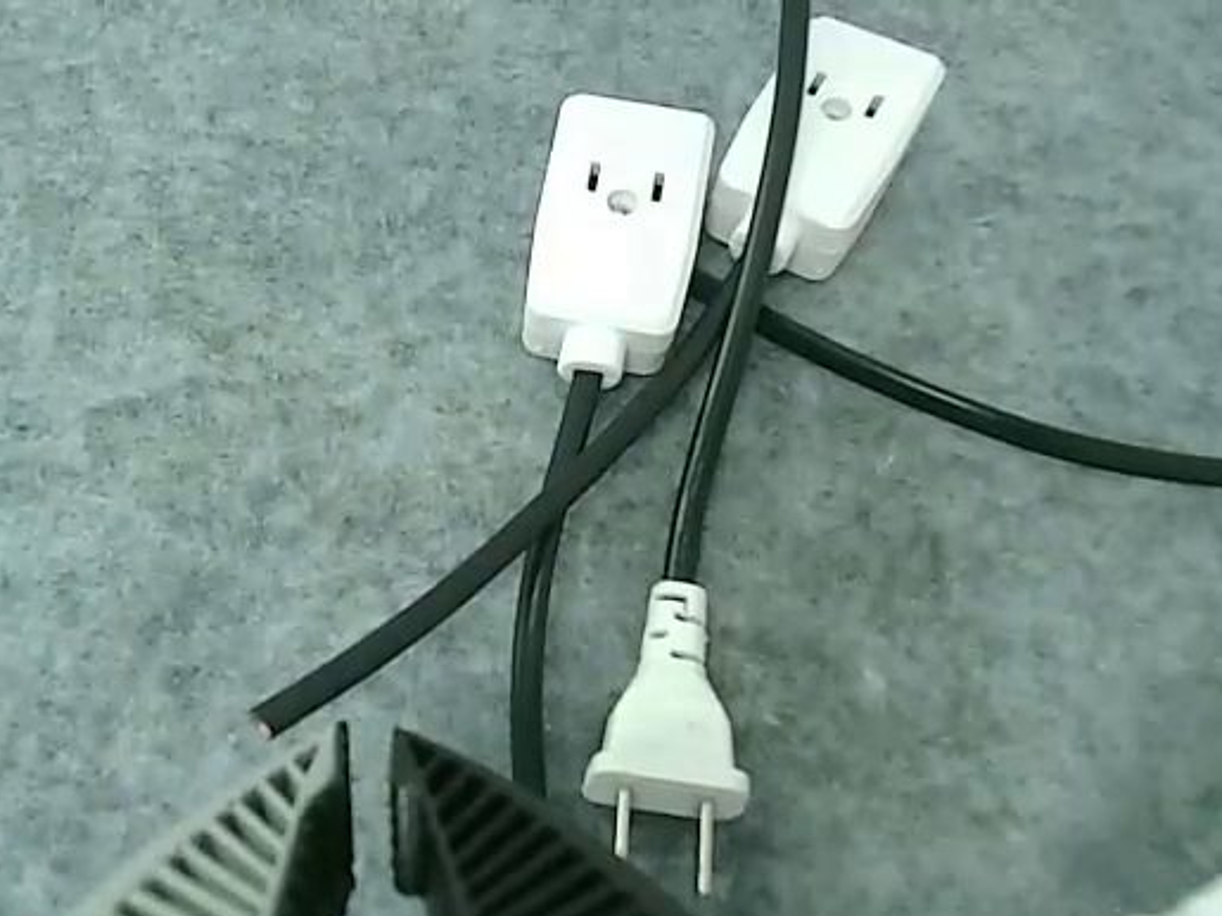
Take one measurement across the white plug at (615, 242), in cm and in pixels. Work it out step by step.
Actual size ≈ 2.5 cm
Opposite edges: (534, 229), (693, 255)
Size in pixels = √((693 - 534)² + (255 - 229)²) = 161 px
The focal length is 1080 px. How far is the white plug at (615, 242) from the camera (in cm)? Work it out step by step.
Depth = focal length · actual size / size in pixels = 1080 · 2.5 / 161 = 16.8 cm
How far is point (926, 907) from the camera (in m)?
0.156
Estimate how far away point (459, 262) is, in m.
0.182
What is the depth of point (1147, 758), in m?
0.162
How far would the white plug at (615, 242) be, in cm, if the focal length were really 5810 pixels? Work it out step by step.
Depth = focal length · actual size / size in pixels = 5810 · 2.5 / 161 = 90.2 cm
